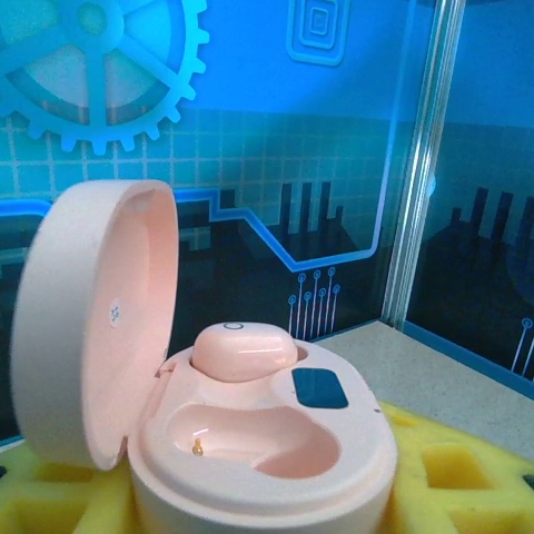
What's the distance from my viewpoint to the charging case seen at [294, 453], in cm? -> approx. 6 centimeters
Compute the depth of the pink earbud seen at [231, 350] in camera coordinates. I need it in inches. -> approx. 3 inches
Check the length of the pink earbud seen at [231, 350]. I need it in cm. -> approx. 2 centimeters
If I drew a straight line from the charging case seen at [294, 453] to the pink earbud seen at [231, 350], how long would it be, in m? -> approx. 0.02 meters
